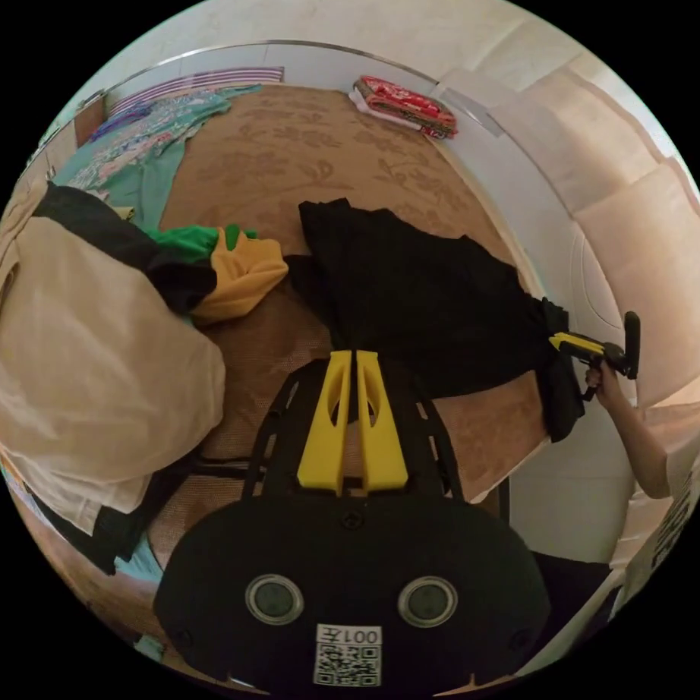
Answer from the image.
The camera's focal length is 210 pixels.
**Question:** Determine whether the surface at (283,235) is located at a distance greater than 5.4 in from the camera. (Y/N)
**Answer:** Y.

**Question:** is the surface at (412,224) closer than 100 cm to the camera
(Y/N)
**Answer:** Y.

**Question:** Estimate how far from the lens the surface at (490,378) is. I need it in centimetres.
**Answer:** 37.1 cm.

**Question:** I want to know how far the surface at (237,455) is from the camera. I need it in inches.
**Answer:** 8.8 in.

